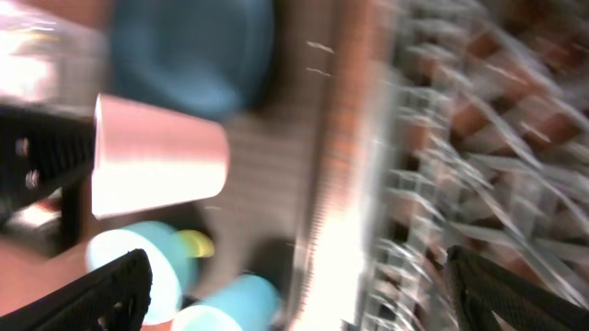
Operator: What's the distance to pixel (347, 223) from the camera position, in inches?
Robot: Around 11.1 inches.
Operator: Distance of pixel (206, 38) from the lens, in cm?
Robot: The depth is 31.4 centimeters.
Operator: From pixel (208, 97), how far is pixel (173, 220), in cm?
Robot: Best guess: 15.7 centimeters.
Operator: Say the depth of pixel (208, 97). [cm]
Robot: 32.1 centimeters.
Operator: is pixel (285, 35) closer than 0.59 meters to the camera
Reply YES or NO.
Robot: YES
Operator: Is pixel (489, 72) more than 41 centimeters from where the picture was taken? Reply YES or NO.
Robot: NO
